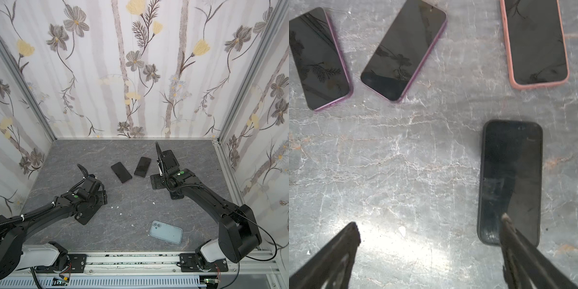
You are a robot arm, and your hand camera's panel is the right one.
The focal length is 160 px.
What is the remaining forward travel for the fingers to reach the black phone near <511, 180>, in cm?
10 cm
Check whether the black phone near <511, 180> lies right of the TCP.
yes
